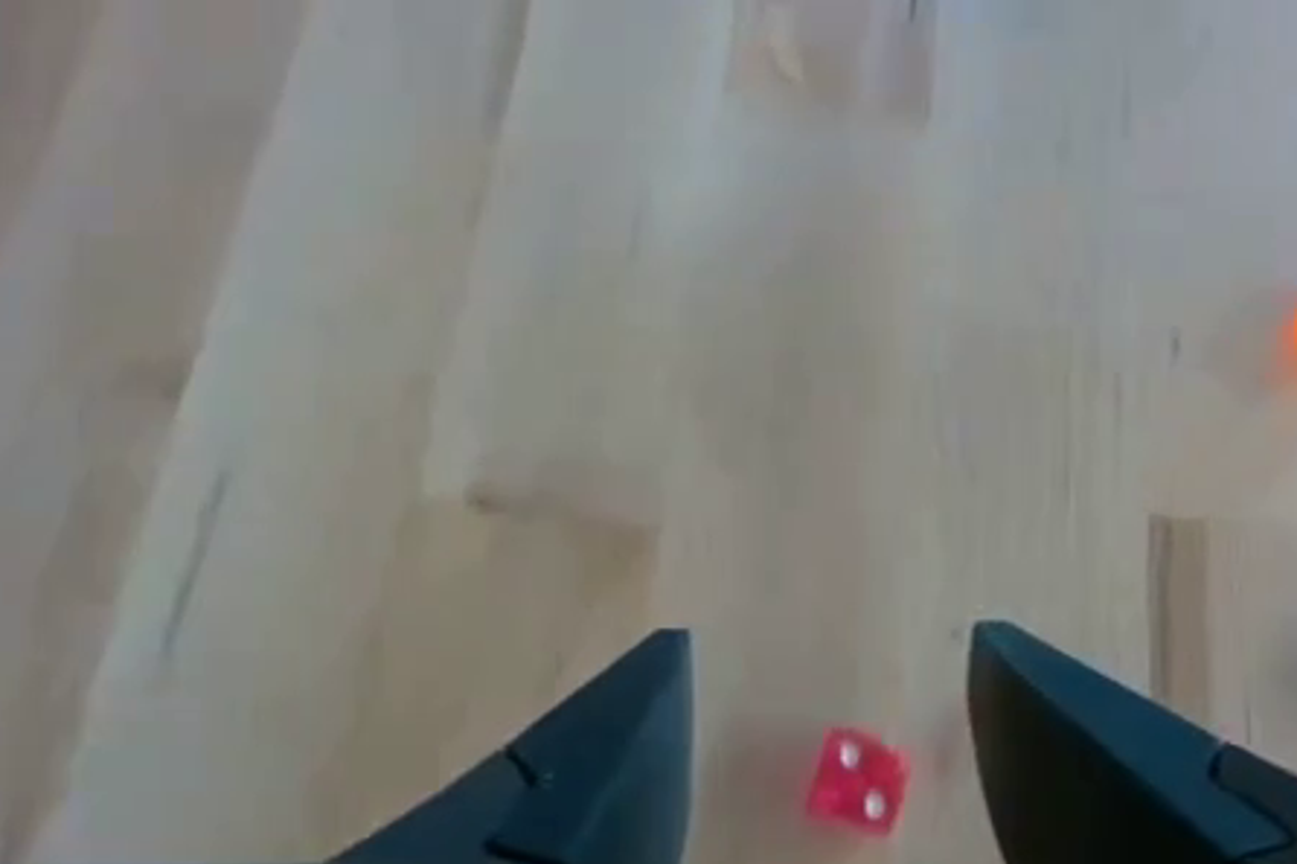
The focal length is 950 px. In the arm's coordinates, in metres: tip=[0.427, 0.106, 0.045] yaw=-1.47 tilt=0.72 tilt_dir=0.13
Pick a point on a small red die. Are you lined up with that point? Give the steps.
Small red die: pixel (859, 786)
Spot straight below the gripper: (833, 733)
Error right in the picture ≈ 0.004 m
Error up in the picture ≈ -0.007 m
Picture right, in the arm's axes = (cos(yaw), sin(yaw)) = (cos(-1.47), sin(-1.47)) = (0.101, -0.995)
Picture up, in the arm's axes = (-sin(yaw), cos(yaw)) = (0.995, 0.101)
Move = error right × picture right + error up × picture up = 0.004 × (0.101, -0.995) + (-0.007) × (0.995, 0.101) = (-0.007, -0.005) m
New position = tip + move = (0.427, 0.106) + (-0.007, -0.005) = (0.420, 0.101) m
Length of the move = √((-0.007)² + (-0.005)²) = 0.009 m
Lined up (within 0.02 m)? 0.009 < 0.02, so yes
